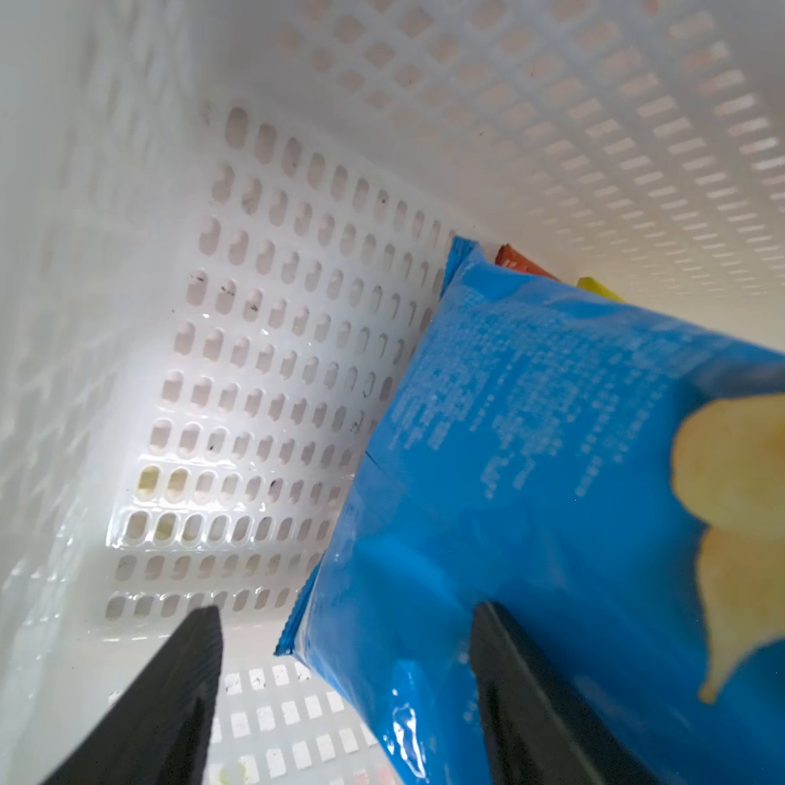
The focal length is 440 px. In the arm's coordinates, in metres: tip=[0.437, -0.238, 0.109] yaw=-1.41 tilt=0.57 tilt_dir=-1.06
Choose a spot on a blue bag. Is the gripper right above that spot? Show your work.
Blue bag: at (513, 502)
Spot straight below the gripper: (234, 472)
Error right in the image ≈ 0.038 m
Error up in the image ≈ 0.022 m, ignoring height (the point only appears below the landing spot because of the viewpoint)
Image right, in the arm's axes = (cos(yaw), sin(yaw)) = (cos(-1.41), sin(-1.41)) = (0.160, -0.987)
Image up, in the arm's axes = (-sin(yaw), cos(yaw)) = (0.987, 0.160)
Move = error right * image right + error up * image up = 0.038 * (0.160, -0.987) + 0.022 * (0.987, 0.160) = (0.028, -0.034) m
New position = tip + move = (0.437, -0.238) + (0.028, -0.034) = (0.465, -0.272) m
Distance to move = sqrt(0.028^2 + (-0.034)^2) = 0.044 m
Lined up (within 0.02 m)? 0.044 >= 0.02, so no
